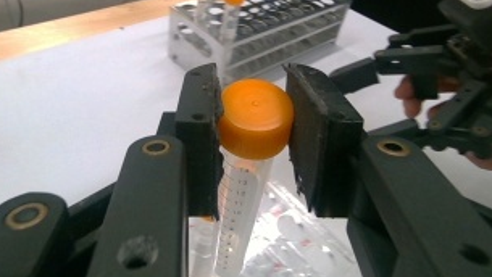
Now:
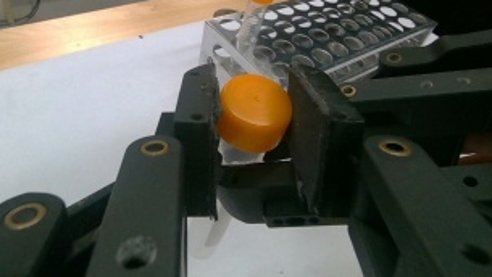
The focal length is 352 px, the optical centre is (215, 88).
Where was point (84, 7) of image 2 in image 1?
hidden
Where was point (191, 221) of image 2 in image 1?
hidden
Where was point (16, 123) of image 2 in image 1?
[30, 91]
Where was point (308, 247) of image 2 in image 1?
hidden
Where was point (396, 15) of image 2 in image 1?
out of view
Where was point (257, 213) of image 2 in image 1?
moved
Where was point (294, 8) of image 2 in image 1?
out of view
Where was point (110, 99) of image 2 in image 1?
[101, 72]
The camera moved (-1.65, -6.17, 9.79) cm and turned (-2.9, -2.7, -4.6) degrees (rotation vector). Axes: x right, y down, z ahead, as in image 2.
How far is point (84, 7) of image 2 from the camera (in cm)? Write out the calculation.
In image 1: hidden, so can't triangulate
Estimated depth ~ 166.3 cm
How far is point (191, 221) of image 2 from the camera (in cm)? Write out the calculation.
In image 1: hidden, so can't triangulate
Estimated depth ~ 25.6 cm
